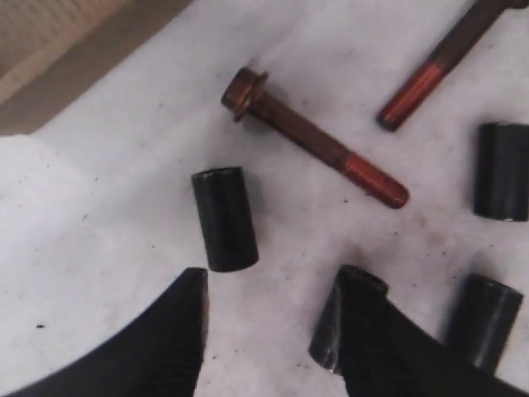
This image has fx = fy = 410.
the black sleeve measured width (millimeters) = 18
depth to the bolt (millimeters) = 143
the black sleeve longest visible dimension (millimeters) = 35
